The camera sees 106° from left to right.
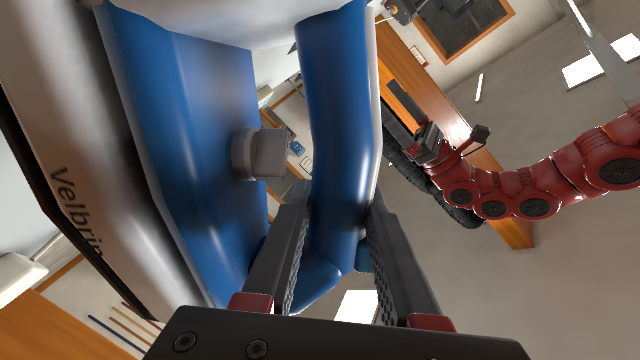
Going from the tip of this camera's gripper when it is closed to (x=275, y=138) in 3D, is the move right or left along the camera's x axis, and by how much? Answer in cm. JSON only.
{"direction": "left", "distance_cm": 3.6}

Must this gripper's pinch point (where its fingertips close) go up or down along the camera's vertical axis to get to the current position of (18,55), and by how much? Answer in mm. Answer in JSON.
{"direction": "up", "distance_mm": 45}

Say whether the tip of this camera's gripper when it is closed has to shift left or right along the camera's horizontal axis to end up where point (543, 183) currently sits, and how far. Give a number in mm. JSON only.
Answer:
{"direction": "right", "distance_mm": 354}

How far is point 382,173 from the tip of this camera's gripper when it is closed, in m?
4.938

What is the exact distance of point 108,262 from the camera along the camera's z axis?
10.9 cm

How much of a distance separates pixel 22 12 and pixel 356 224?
0.141 metres

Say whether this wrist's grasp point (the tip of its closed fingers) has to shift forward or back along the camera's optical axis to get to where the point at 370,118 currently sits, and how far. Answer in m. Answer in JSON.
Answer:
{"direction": "back", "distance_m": 0.053}

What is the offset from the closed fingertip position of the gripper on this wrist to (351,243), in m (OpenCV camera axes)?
(0.006, 0.027, -0.028)

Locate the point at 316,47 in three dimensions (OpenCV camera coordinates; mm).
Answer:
(-1, -54, 100)

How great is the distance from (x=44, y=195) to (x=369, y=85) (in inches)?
5.35

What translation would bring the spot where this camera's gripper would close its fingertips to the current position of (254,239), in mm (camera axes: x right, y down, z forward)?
(-55, 30, -8)

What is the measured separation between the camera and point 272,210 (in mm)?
5294

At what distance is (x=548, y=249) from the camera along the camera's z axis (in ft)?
5.493

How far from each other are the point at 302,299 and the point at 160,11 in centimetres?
14.9

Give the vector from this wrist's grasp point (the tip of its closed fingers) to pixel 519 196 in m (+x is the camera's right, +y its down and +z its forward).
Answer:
(0.331, 0.020, 0.253)

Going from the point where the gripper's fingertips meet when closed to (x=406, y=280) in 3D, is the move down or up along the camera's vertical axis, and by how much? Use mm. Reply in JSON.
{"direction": "down", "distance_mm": 26}

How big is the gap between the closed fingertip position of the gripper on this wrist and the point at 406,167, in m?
1.784

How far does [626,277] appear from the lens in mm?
1298

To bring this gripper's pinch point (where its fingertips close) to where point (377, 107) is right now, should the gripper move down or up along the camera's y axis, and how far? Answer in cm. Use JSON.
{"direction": "up", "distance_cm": 4.3}

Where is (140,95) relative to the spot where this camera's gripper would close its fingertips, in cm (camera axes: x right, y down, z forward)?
(-7.2, -3.7, -8.5)
